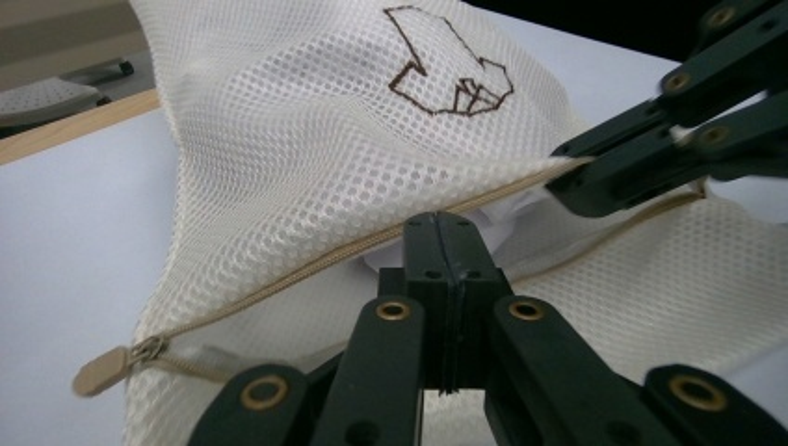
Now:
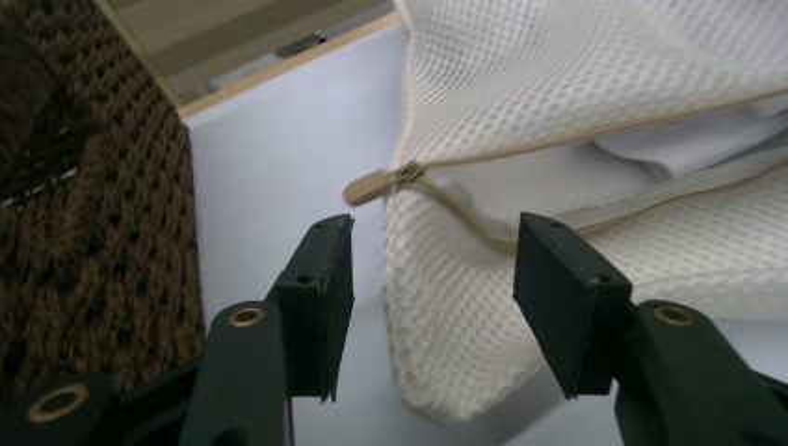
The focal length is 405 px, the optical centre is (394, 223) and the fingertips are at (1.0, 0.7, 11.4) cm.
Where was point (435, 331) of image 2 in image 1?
out of view
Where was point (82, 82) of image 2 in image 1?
out of view
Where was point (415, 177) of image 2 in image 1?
[157, 354]
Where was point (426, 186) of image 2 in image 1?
[170, 363]
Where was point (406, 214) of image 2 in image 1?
[145, 402]
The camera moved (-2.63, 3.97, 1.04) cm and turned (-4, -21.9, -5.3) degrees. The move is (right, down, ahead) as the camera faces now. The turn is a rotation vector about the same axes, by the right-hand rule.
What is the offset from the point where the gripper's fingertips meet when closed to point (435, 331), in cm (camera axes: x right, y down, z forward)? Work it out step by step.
Match in image 1: out of view, so can't triangulate
Depth by eye: about 10.3 cm
Right of the camera = (x - centre x) * depth / focal length = (435 - 394) * 10.3 / 405 = 1.0 cm
Down from the camera = (y - centre y) * depth / focal length = (331 - 223) * 10.3 / 405 = 2.7 cm
Offset = (right, down, depth) - fingertips = (1.0, 2.7, 10.3) - (1.0, 0.7, 11.4) = (0.0, 2.0, -1.1) cm
Between the fingers? maybe
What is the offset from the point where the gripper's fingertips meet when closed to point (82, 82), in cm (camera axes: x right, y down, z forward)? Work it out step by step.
Match in image 1: out of view, so can't triangulate
Depth by eye: about 18.0 cm
Right of the camera = (x - centre x) * depth / focal length = (82 - 394) * 18.0 / 405 = -13.9 cm
Down from the camera = (y - centre y) * depth / focal length = (82 - 223) * 18.0 / 405 = -6.3 cm
Offset = (right, down, depth) - fingertips = (-13.9, -6.3, 18.0) - (1.0, 0.7, 11.4) = (-14.9, -7.0, 6.6) cm
Between the fingers? no
